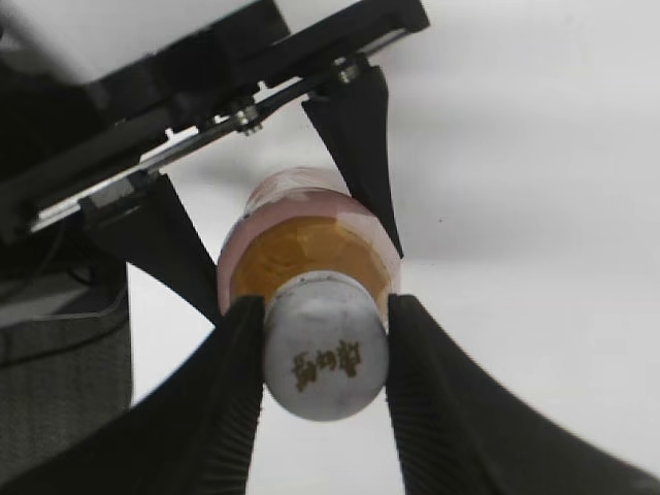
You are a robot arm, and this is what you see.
distance from fingertips to the cap @ column 325, row 356 (mm) = 16
